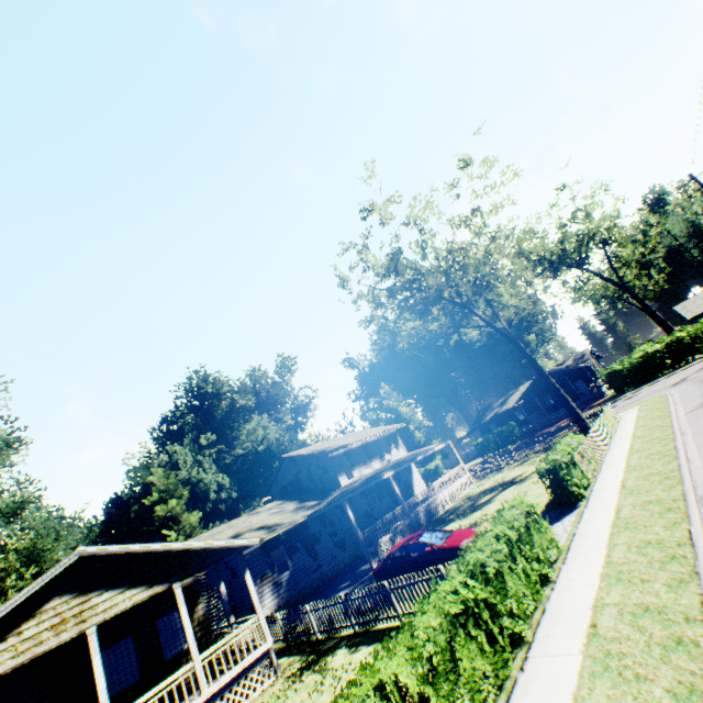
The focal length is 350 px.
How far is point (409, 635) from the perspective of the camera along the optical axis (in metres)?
6.39

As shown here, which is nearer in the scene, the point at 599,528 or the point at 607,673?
the point at 607,673

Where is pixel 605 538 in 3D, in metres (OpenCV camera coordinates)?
(7.05, 5.19, 9.74)

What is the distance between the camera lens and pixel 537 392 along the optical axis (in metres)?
55.3

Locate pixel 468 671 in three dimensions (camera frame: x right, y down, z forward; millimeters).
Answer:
(2063, 5647, 6199)

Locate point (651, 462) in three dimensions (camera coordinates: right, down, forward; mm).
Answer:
(11518, 4275, 13477)

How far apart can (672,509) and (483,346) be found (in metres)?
64.1

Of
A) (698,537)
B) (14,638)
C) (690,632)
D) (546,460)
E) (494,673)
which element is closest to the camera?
(690,632)

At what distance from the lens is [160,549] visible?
12359 millimetres

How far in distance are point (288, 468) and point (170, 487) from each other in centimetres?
1248

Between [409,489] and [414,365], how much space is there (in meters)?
43.4

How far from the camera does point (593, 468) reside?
1614 centimetres

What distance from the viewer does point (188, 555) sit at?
43.3 feet

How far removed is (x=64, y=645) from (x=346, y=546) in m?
16.8

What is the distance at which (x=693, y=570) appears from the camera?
6.77 m

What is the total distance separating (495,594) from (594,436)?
1544 centimetres

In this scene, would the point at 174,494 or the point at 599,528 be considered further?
the point at 174,494

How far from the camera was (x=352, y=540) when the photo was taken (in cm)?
2662

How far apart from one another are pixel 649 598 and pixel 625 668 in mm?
1839

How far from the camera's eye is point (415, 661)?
18.8 ft

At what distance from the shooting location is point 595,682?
5.53m

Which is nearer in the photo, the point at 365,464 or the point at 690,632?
the point at 690,632

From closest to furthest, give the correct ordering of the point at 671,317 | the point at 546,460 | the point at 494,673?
1. the point at 494,673
2. the point at 546,460
3. the point at 671,317
